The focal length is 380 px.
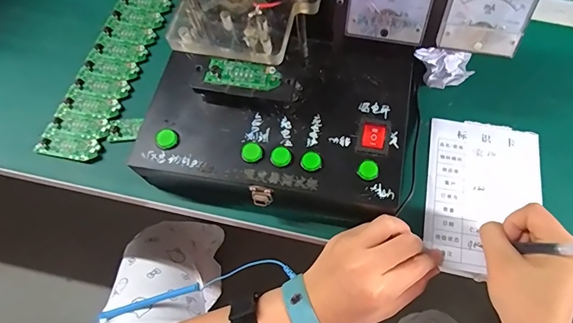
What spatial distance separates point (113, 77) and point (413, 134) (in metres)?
0.308

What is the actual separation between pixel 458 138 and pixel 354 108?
0.119 meters

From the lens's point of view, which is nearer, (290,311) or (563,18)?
(290,311)

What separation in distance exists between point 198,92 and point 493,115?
11.23 inches

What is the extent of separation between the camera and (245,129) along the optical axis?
0.322 meters

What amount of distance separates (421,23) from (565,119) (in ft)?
0.631

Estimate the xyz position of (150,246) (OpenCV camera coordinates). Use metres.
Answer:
(-0.204, 0.130, 0.610)

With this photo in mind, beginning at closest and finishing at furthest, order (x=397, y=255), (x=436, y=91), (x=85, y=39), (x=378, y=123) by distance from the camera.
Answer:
(x=397, y=255), (x=378, y=123), (x=436, y=91), (x=85, y=39)

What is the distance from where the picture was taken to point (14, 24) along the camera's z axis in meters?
0.453

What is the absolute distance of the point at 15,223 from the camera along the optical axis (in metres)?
1.233

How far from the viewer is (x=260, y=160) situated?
310 mm

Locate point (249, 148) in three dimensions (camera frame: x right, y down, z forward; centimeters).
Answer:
(-2.8, -1.0, 30.9)

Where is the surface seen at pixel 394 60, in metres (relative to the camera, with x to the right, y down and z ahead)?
(0.099, -0.092, 0.336)

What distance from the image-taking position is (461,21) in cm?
29.2

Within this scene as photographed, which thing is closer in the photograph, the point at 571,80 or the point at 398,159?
the point at 398,159

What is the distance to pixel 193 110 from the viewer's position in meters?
0.333

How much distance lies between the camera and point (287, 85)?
0.314 meters

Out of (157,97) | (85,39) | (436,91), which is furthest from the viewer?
(85,39)

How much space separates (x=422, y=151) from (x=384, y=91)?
0.241 ft

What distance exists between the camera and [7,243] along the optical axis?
1240mm

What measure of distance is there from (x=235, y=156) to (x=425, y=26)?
0.187 meters

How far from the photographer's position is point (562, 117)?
352 mm

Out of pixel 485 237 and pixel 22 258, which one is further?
pixel 22 258
